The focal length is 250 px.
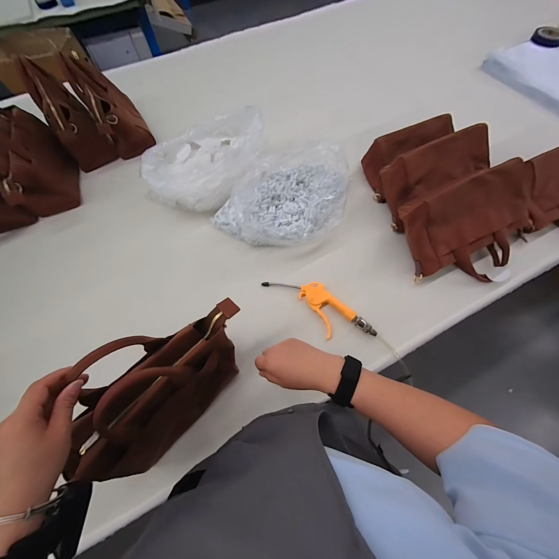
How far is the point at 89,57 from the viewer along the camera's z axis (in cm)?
183.5

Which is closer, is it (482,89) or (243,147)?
(243,147)

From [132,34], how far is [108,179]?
202.4 centimetres

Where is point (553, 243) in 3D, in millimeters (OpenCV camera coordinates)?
(695, -93, 627)

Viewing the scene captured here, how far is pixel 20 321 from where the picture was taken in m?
0.684

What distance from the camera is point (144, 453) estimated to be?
1.319 ft

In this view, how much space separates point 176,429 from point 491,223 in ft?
2.648

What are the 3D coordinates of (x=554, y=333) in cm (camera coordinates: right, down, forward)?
(159.7, 31.3, 143.4)

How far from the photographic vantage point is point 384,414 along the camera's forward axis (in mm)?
318

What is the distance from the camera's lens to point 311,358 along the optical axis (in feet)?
1.180

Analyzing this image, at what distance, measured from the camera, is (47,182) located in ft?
2.247

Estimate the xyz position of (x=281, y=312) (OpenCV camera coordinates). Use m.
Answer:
(0.004, 0.077, 0.581)

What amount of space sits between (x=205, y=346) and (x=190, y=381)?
7.2 cm

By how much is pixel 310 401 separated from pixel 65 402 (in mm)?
397

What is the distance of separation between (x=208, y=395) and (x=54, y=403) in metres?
0.256

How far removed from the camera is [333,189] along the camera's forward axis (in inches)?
26.54

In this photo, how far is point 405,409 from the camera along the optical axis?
1.022ft

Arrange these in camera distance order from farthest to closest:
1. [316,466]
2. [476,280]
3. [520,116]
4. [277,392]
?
[520,116] → [476,280] → [277,392] → [316,466]

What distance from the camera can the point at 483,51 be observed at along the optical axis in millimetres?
998

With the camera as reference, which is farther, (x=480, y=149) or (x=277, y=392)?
(x=480, y=149)

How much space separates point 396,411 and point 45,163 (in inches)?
39.29

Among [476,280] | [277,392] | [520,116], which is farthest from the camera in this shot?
[520,116]

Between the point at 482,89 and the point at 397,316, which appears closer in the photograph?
the point at 397,316
